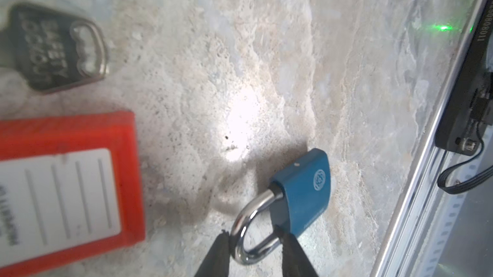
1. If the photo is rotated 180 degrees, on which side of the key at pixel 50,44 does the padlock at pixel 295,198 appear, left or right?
left
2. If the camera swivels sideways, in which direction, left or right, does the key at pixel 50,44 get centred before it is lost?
left
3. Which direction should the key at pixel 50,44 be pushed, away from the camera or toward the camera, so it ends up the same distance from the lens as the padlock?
away from the camera
